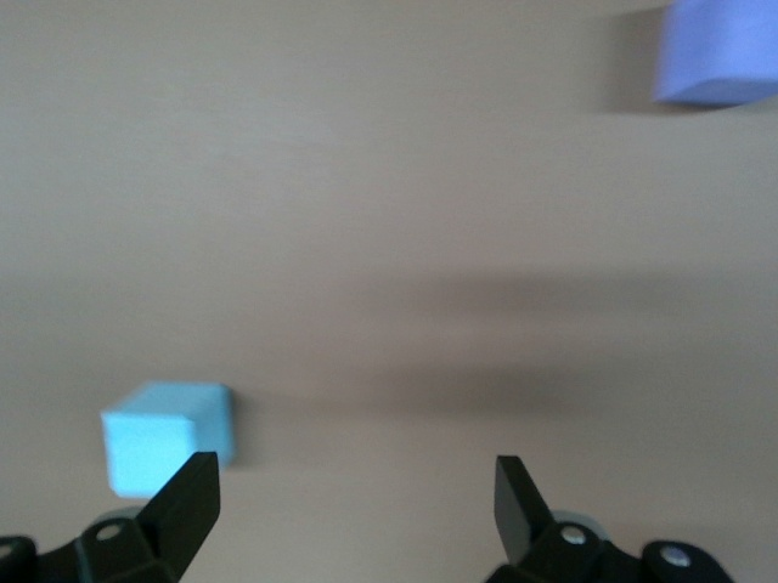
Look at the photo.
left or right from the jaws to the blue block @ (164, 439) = left
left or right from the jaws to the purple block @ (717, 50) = right
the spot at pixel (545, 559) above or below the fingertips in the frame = below
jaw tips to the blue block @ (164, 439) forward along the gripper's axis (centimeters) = 14.8
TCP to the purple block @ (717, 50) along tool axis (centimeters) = 11.5
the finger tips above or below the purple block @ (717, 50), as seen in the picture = below
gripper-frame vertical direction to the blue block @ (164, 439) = down
